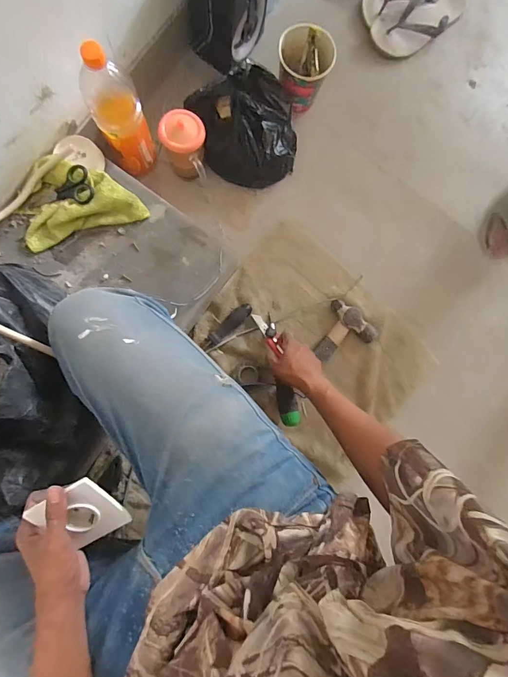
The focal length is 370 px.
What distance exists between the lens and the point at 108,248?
2.117 feet

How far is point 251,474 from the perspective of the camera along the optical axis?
0.416 m

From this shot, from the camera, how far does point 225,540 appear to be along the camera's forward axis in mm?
391

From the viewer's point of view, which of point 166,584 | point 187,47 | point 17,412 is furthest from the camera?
point 187,47

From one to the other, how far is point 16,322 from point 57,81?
37.9 centimetres

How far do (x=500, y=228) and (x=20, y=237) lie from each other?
2.958 feet

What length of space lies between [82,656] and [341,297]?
656 millimetres

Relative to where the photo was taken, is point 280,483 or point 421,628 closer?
point 421,628

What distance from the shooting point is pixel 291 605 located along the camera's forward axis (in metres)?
0.293

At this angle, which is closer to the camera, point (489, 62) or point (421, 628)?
point (421, 628)

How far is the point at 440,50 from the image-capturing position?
821 mm

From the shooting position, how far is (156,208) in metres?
0.656

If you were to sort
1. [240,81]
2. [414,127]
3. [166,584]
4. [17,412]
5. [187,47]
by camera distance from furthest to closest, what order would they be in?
[414,127] → [187,47] → [240,81] → [17,412] → [166,584]

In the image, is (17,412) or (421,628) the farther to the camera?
(17,412)

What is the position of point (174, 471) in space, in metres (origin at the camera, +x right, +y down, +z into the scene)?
(-0.089, 0.151, 0.414)

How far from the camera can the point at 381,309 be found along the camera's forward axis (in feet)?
2.478

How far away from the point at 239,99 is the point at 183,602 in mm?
749

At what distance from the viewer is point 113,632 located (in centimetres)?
40.2

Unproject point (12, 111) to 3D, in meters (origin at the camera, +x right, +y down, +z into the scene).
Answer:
(-0.350, -0.329, 0.532)

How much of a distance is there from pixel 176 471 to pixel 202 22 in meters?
0.776

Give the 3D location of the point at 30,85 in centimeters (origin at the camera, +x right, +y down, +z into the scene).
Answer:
(-32.5, -36.8, 53.5)

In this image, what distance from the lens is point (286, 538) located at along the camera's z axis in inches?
14.99

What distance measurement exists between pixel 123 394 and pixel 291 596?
0.894 feet
